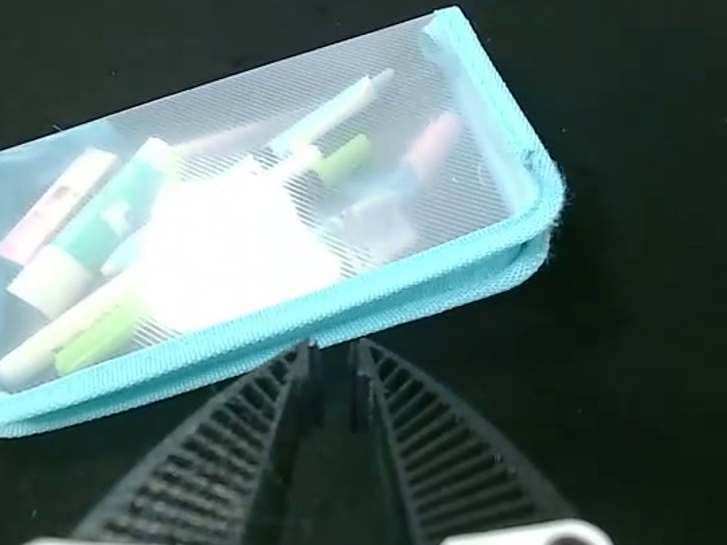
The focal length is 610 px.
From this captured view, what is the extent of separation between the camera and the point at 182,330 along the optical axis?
226mm

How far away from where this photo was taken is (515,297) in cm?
21.7

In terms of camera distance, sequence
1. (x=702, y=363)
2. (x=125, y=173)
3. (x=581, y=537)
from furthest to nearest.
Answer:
1. (x=125, y=173)
2. (x=702, y=363)
3. (x=581, y=537)

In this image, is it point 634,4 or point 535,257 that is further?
point 634,4

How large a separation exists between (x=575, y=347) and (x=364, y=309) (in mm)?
72

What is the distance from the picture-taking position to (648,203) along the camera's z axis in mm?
230

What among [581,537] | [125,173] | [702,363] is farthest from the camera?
[125,173]

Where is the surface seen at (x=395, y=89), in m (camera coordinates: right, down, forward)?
(0.015, -0.084, 0.281)

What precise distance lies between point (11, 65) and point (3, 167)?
99 mm

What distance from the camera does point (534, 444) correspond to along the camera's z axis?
0.615 feet

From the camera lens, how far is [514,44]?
11.26 inches

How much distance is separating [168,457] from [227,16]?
288mm

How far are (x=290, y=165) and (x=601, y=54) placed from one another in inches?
5.84

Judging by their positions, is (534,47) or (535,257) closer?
(535,257)

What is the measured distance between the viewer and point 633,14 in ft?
0.936

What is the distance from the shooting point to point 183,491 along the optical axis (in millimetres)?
93

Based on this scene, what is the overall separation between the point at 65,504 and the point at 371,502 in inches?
3.95

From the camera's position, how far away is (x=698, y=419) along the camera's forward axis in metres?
0.185

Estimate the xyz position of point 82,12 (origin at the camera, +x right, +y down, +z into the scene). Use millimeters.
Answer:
(-160, -149, 354)

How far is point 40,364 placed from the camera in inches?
8.77

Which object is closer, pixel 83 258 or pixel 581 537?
pixel 581 537

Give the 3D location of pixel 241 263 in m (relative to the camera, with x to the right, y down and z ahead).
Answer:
(-0.048, -0.003, 0.241)

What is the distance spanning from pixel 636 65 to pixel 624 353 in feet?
0.462
